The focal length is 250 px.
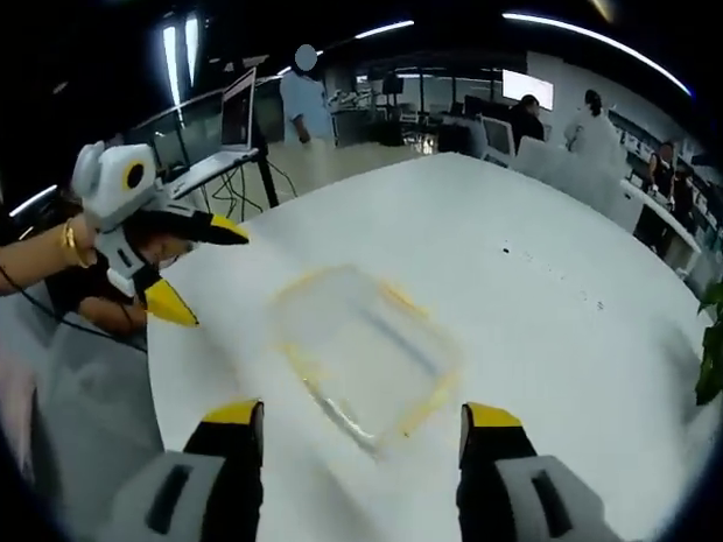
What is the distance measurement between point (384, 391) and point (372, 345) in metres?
0.057

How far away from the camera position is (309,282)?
35.8 cm

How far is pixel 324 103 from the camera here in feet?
4.869

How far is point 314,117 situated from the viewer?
1465 millimetres

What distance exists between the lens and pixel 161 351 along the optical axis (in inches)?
10.51

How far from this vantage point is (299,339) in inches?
11.00

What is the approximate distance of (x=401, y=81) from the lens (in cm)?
329.4

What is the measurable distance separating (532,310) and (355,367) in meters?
0.253

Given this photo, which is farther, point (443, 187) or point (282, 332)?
point (443, 187)

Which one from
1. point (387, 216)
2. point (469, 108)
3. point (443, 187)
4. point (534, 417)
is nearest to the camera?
point (534, 417)

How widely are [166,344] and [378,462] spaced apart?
0.341 metres

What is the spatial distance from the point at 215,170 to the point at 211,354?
480 mm

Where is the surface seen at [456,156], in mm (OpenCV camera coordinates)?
(405, -495, 917)

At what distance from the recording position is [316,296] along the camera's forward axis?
334mm

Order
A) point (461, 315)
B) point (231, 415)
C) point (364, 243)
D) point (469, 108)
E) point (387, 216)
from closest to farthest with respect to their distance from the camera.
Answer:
point (231, 415) < point (461, 315) < point (364, 243) < point (387, 216) < point (469, 108)

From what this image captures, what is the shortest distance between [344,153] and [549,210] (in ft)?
12.664

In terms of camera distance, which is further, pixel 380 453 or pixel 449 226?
pixel 449 226

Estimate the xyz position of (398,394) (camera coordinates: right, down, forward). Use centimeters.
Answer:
(3.7, 12.1, 21.9)

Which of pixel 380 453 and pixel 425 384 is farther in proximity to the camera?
pixel 425 384

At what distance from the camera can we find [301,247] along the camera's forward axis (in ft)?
1.419

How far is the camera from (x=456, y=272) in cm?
35.0

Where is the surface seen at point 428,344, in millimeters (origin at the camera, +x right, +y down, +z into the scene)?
(76, 82, 261)

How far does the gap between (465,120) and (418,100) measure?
1.279 m
